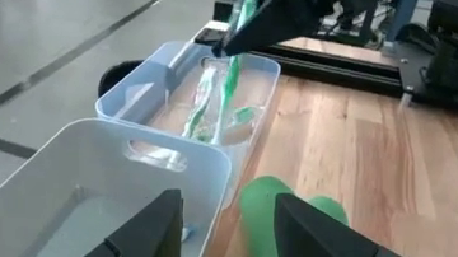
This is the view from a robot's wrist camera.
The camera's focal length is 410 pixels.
the green cloth at column 257, row 199 depth along approach from the jaw tips (centimeters)	22.1
the green cloth at column 257, row 199 left-right relation to gripper	right
